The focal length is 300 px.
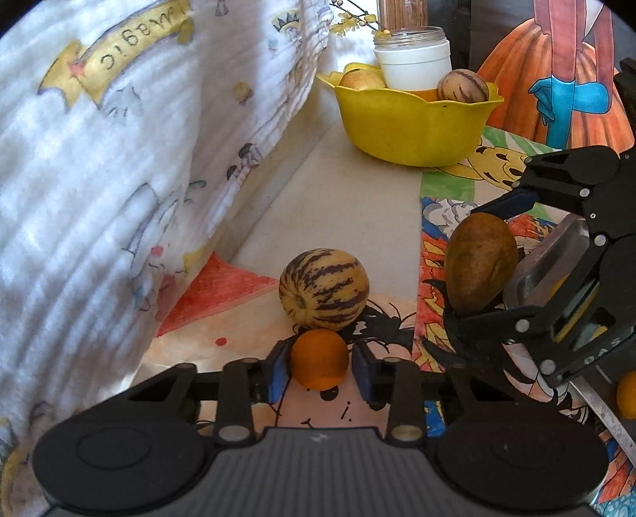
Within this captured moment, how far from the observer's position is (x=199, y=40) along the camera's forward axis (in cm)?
8.6

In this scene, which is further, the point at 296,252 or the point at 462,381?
the point at 296,252

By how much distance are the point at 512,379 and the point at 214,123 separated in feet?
0.777

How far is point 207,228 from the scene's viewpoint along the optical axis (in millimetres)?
159

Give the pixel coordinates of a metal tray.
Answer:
(557, 247)

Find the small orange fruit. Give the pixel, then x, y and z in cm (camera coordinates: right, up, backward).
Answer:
[319,359], at (0.0, -4.1, -14.1)

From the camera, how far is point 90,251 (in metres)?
0.071

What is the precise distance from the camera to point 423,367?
160 mm

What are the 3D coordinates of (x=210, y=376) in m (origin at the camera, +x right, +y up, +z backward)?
(-0.038, -0.035, -0.092)

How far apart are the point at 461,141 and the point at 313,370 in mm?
269

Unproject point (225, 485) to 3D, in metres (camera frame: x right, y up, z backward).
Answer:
(-0.018, -0.039, -0.042)

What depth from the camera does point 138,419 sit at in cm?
5.6

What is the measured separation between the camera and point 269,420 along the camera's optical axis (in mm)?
147

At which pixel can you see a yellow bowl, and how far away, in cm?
[413, 123], 24.2 cm

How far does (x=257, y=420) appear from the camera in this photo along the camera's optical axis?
14.7 centimetres

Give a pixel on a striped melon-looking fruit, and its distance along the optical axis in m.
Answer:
[323,289], 0.148 m

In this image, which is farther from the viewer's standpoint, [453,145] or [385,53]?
[453,145]

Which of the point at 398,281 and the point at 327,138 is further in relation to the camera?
the point at 327,138

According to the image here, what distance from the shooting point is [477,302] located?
164mm

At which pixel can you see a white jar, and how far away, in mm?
(413,62), 219 mm

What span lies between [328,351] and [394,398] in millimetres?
70

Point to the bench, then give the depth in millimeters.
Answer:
(350,211), 264 millimeters

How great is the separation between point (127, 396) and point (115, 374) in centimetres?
4.0
